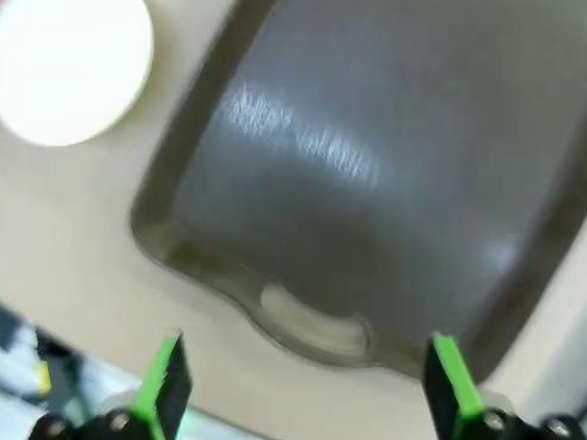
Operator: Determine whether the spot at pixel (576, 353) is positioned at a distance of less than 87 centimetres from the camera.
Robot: no
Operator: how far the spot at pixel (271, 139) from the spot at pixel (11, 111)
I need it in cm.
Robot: ~16.9 centimetres
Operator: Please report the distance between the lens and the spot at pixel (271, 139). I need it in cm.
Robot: ~27.5 centimetres
